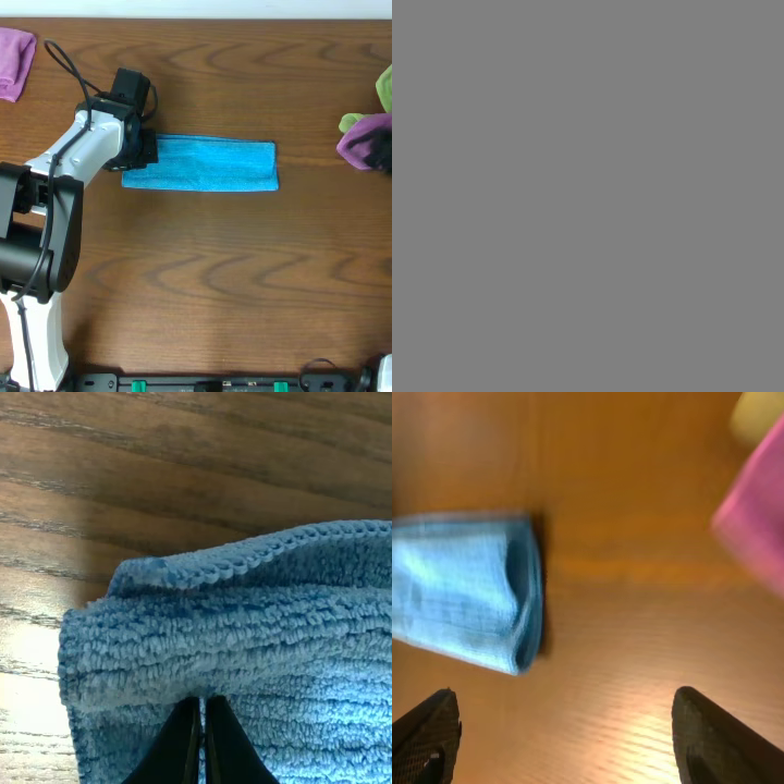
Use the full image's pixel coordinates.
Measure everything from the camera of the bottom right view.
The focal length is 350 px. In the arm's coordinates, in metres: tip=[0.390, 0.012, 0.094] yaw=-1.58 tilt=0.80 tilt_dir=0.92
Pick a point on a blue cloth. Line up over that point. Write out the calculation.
Blue cloth: pixel (451, 588)
Going straight down, the gripper lands at: (694, 659)
Offset right in the image ≈ -0.197 m
Offset up in the image ≈ 0.036 m
Image right, in the arm's axes = (cos(yaw), sin(yaw)) = (cos(-1.58), sin(-1.58)) = (-0.009, -1.000)
Image up, in the arm's axes = (-sin(yaw), cos(yaw)) = (1.000, -0.009)
Move = offset right × image right + offset up × image up = -0.197 × (-0.009, -1.000) + 0.036 × (1.000, -0.009) = (0.038, 0.197) m
Goal = tip + move = (0.390, 0.012) + (0.038, 0.197) = (0.428, 0.209) m
Length of the move = √(0.038² + 0.197²) = 0.201 m
Lined up before the move (within 0.02 m)? 0.201 ≥ 0.02, so no
